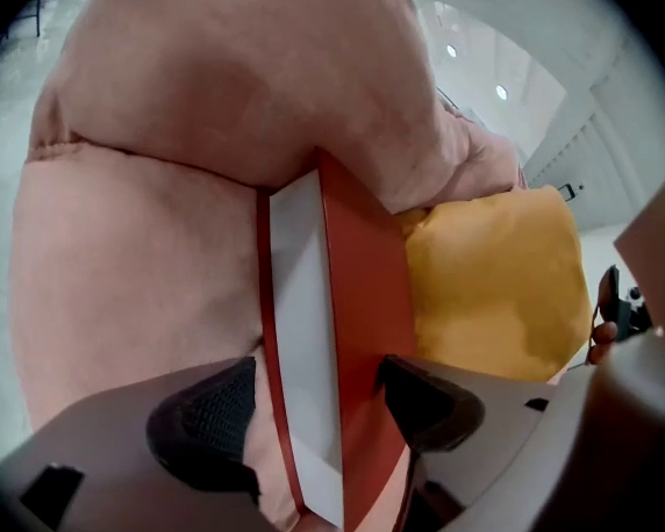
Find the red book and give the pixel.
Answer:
(351, 264)

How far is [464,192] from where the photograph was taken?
0.26 m

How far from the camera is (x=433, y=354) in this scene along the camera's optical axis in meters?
0.20

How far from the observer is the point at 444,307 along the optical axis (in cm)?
19.8

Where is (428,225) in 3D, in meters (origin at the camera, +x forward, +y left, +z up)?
(0.216, -0.127, 0.053)

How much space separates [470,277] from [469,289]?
0.02m

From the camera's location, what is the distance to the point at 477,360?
0.17m

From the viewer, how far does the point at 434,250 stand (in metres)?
0.21

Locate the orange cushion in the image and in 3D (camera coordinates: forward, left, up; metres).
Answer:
(485, 286), at (0.186, -0.195, -0.024)

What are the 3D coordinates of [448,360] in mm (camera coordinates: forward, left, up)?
(189, -151, -120)

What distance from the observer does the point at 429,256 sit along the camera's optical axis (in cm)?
20.8

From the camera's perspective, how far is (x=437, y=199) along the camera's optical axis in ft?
0.78

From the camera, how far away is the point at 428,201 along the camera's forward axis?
22.2 centimetres

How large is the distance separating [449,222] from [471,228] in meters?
0.03

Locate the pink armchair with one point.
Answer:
(183, 113)
